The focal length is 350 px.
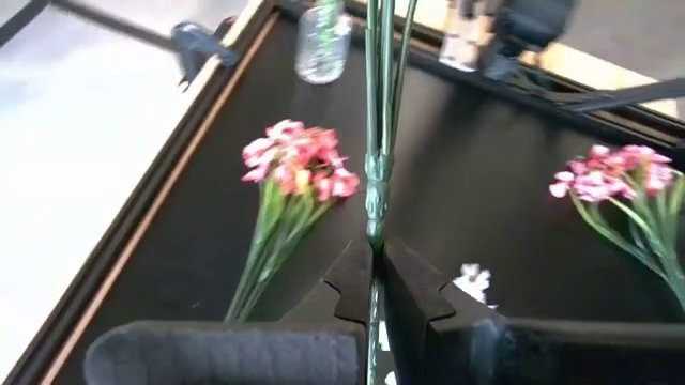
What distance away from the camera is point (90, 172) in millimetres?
1266

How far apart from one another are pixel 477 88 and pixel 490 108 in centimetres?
4.2

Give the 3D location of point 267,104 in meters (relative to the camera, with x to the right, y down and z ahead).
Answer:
(-0.108, -0.127, 0.482)

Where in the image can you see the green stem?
(375,160)

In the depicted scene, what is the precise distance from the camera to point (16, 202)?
118.3 centimetres

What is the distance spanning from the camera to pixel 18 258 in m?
1.113

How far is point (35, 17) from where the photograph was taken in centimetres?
151.5

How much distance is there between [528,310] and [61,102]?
1.725 m

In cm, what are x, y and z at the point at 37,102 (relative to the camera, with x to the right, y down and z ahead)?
(-120.6, -36.7, 134.8)

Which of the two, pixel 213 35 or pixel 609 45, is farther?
pixel 609 45

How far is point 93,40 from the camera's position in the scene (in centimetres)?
151.4

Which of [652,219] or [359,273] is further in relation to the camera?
[652,219]

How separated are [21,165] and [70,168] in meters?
0.158

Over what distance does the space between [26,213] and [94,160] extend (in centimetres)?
27.0

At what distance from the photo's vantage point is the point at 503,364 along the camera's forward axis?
0.039 meters

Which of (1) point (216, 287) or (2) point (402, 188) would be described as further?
(2) point (402, 188)

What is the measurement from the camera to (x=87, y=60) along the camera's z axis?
146.4cm

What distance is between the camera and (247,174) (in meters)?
0.396
